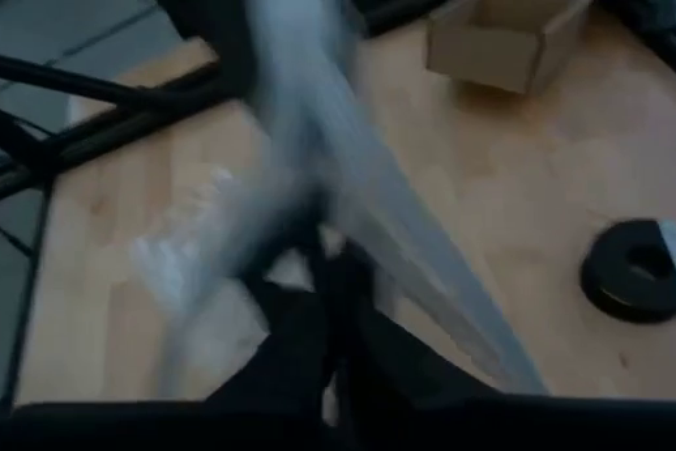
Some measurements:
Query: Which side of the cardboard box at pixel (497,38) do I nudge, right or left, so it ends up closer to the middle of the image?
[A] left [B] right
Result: B
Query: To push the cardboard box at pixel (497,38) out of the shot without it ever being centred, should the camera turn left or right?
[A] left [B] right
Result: A
